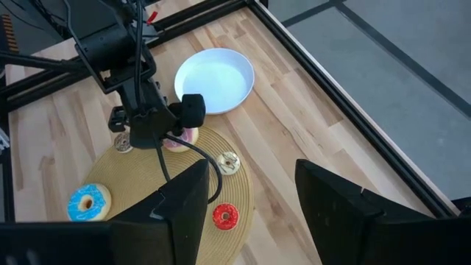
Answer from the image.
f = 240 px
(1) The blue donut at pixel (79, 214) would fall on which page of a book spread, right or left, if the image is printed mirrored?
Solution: Right.
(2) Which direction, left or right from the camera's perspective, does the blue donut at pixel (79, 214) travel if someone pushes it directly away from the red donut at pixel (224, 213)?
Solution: Left.
